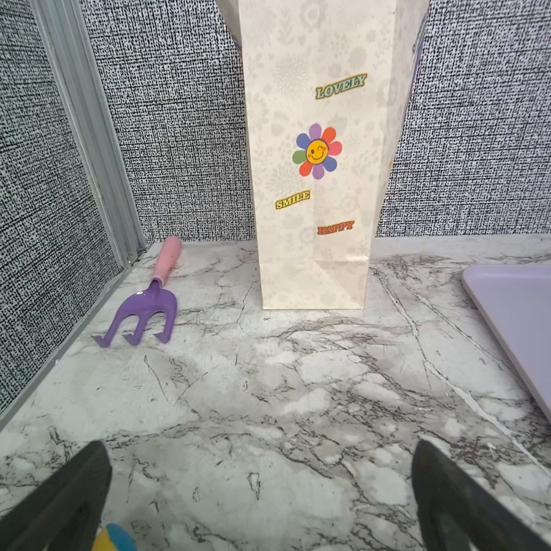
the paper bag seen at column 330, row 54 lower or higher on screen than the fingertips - Higher
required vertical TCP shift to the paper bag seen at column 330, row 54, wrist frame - Up: 12.6 cm
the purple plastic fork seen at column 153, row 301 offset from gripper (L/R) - Left: 11.5 cm
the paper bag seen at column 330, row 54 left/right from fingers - Right: 5.8 cm
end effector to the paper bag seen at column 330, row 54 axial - 20.8 cm
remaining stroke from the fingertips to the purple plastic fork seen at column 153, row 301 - 25.1 cm
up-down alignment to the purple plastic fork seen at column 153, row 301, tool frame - Down: 9.1 cm
